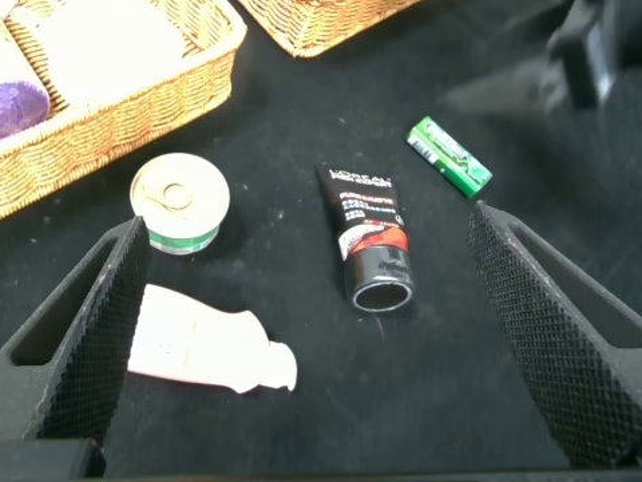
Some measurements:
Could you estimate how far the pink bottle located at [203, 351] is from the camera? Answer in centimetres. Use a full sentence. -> The pink bottle located at [203, 351] appears at a camera distance of 25.4 centimetres.
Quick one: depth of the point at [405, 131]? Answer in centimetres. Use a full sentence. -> The camera is separated from the point at [405, 131] by 42.3 centimetres.
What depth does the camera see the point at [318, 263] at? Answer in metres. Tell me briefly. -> The point at [318, 263] is at a depth of 0.336 metres.
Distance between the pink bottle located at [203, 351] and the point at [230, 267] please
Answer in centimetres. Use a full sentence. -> The vector from the pink bottle located at [203, 351] to the point at [230, 267] has a length of 7.5 centimetres.
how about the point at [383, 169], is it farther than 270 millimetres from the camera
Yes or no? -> Yes.
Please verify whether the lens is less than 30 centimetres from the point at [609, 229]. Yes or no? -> No.
